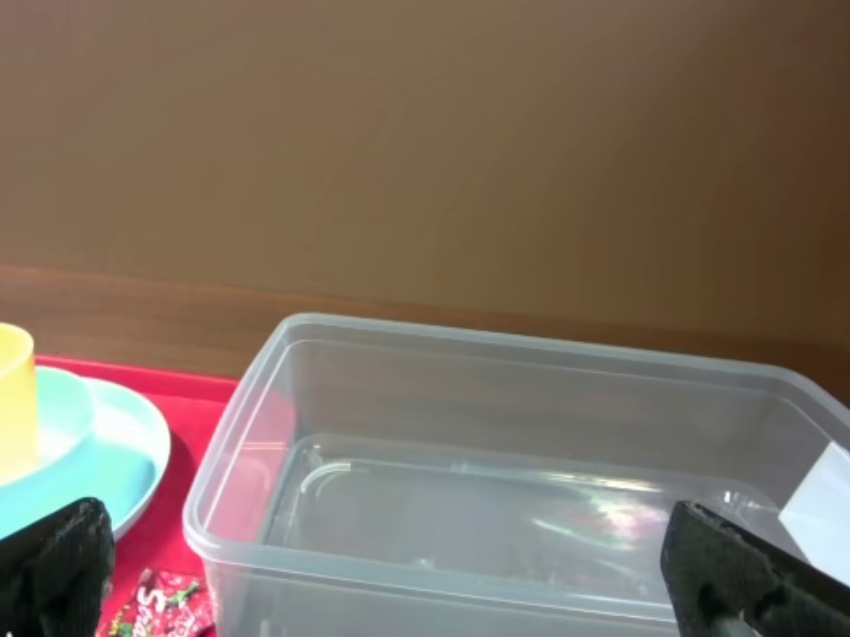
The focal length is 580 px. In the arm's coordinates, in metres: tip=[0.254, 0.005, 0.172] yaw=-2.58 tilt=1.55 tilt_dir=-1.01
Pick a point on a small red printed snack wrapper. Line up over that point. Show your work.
Small red printed snack wrapper: pixel (167, 611)
Where the gripper would land: below the image
Offset right in the image ≈ -0.085 m
Offset up in the image ≈ 0.108 m
Image right, in the arm's axes = (cos(yaw), sin(yaw)) = (cos(-2.58), sin(-2.58)) = (-0.846, -0.533)
Image up, in the arm's axes = (-sin(yaw), cos(yaw)) = (0.533, -0.846)
Move = offset right · image right + offset up · image up = -0.085 · (-0.846, -0.533) + 0.108 · (0.533, -0.846) = (0.129, -0.046) m
Goal = tip + move = (0.254, 0.005) + (0.129, -0.046) = (0.383, -0.041) m
Length of the move = √(0.129² + (-0.046)²) = 0.137 m
Lined up before moving (within 0.02 m)? 0.137 ≥ 0.02, so no
